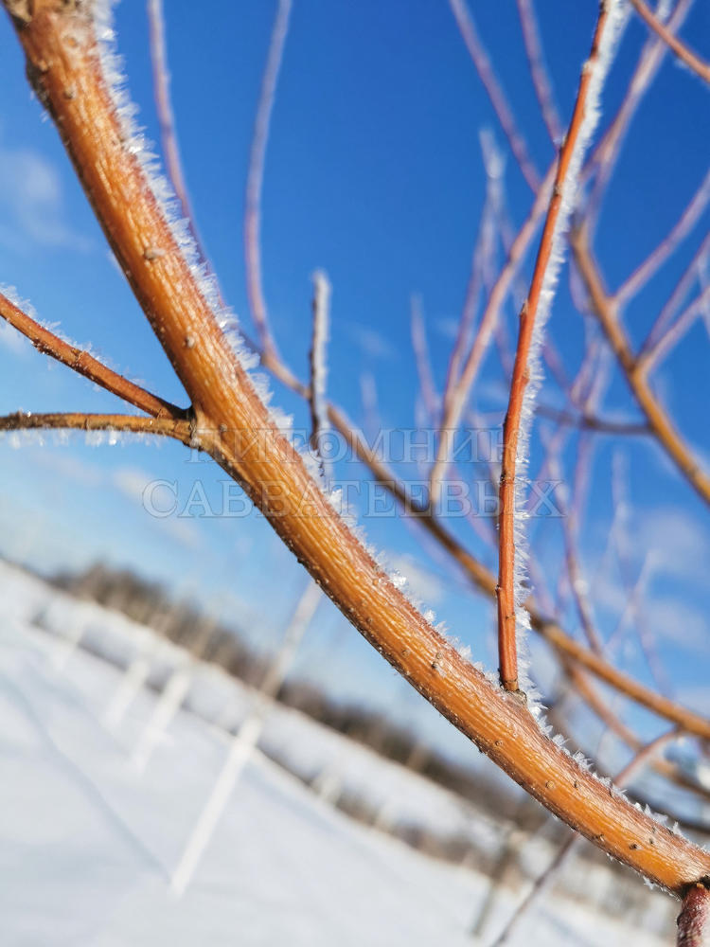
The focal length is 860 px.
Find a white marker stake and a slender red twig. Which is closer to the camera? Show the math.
White marker stake: at (244, 743), depth ≈ 235.0 cm
Slender red twig: at (488, 327), depth ≈ 58.7 cm
Depths: 58.7 < 235.0
Closer: slender red twig
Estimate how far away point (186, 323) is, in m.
0.441
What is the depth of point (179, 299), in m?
0.440
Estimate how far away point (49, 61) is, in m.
0.430
